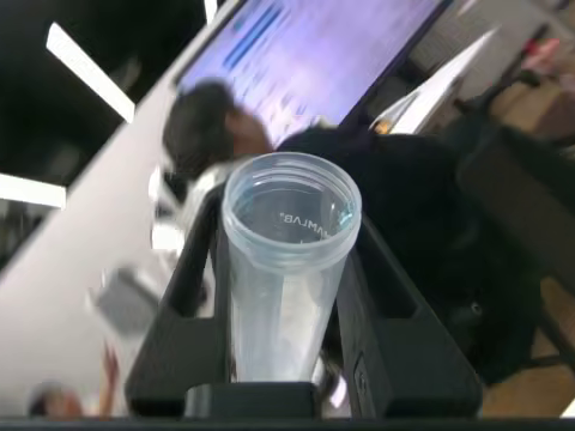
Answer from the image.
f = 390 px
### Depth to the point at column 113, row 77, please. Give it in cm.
Somewhere near 367.5 cm.

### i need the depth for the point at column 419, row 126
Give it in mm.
The camera is 1343 mm from the point at column 419, row 126.

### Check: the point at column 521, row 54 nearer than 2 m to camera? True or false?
False.

